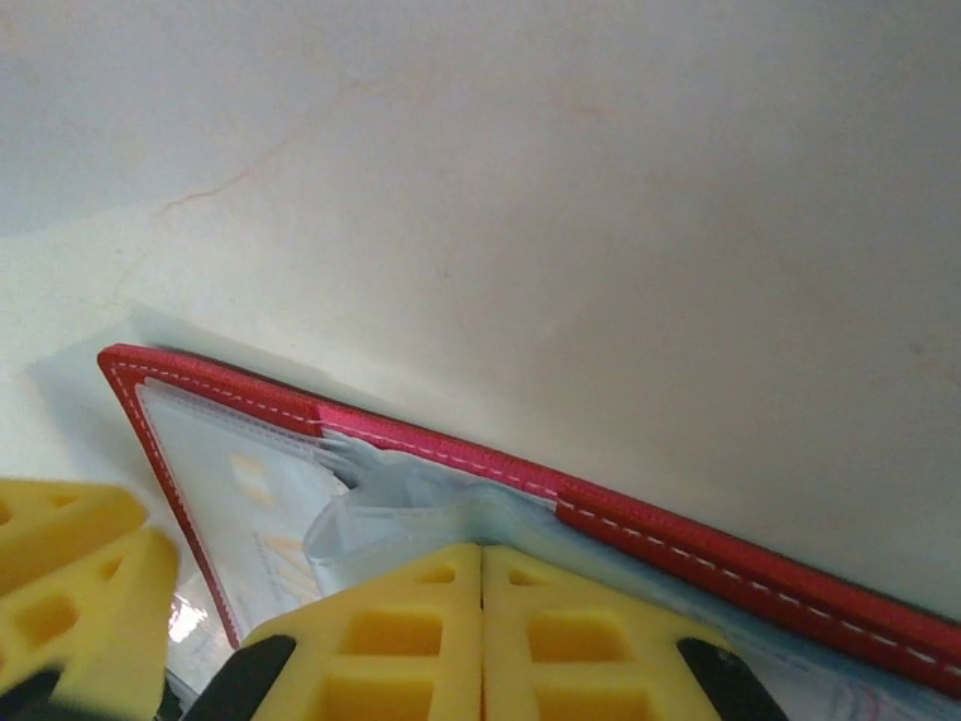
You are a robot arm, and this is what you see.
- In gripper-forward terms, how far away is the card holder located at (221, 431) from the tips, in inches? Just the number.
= 1.0
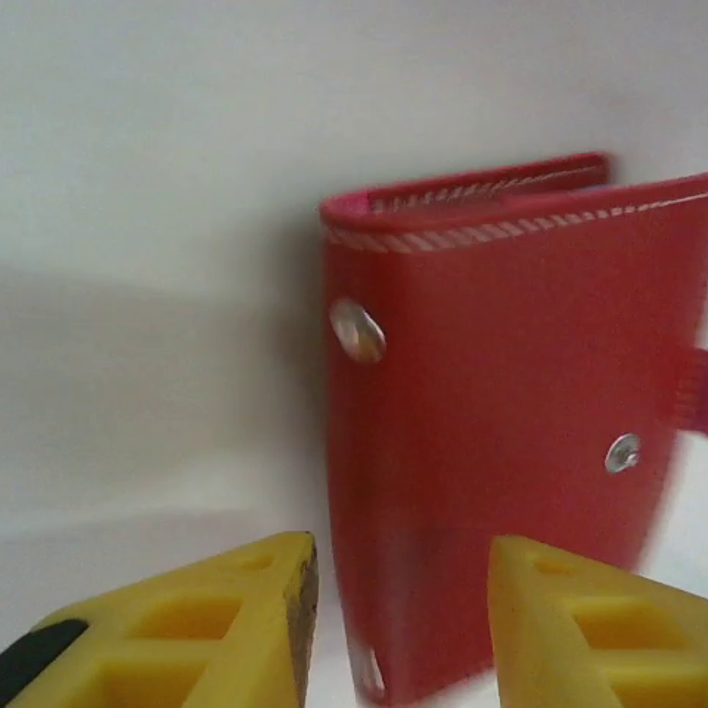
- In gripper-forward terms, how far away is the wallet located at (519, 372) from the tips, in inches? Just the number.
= 0.7
